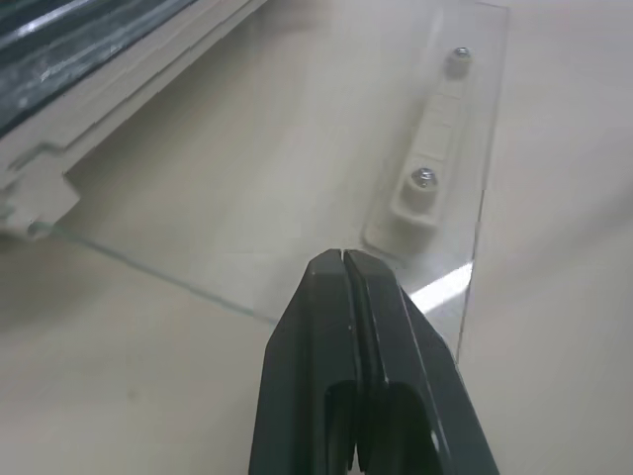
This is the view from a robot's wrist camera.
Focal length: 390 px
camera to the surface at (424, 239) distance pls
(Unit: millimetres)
approximately 133 millimetres
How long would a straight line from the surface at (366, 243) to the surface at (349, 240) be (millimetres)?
approximately 6 millimetres
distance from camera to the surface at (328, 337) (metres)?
approximately 0.063 metres
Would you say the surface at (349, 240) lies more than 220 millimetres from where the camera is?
nope
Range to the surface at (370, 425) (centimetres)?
approximately 6.1 centimetres
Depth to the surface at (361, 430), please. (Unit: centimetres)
approximately 6.2 centimetres
